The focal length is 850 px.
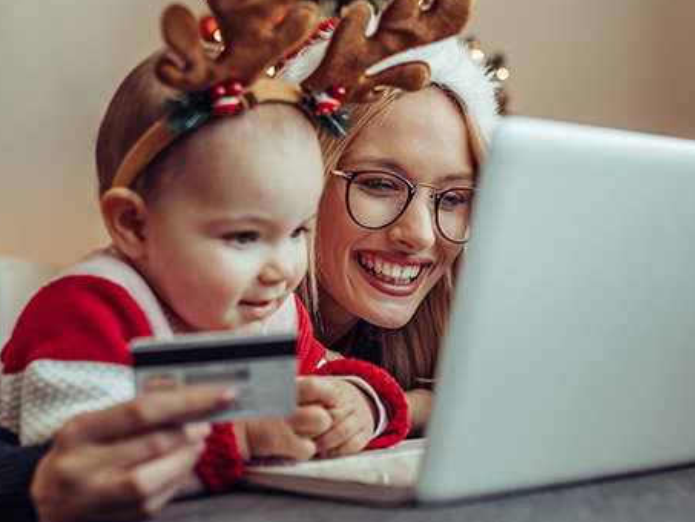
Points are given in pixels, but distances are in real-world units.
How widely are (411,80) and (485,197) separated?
1.14 feet

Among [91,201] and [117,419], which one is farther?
[91,201]

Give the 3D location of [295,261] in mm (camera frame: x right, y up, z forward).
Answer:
(-49, -1, 794)

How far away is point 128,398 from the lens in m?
0.67

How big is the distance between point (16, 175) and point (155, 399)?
2.66 m

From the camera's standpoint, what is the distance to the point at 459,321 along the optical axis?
1.76ft

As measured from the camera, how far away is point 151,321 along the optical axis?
2.43 feet

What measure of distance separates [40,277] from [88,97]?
0.77 metres

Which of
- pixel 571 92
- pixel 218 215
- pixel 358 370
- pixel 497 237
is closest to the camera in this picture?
pixel 497 237

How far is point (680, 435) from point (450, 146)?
570 millimetres

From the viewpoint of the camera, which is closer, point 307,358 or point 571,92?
point 307,358

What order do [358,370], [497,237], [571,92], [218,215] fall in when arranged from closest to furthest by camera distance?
[497,237] < [218,215] < [358,370] < [571,92]

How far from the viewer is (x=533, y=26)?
110 inches

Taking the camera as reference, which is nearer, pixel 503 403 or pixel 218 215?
pixel 503 403

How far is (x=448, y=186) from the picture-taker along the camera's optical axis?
1.17 meters

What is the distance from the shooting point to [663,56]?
2.72 metres

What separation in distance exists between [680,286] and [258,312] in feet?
1.20

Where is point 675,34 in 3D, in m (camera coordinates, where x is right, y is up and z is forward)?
(1.03, 0.71, 2.71)

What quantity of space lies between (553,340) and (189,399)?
24 cm

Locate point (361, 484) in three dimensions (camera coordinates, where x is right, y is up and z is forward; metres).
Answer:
(0.01, -0.16, 0.61)

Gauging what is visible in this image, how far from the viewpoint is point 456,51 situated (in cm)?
124

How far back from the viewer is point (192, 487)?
661 mm

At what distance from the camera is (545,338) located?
0.57 meters
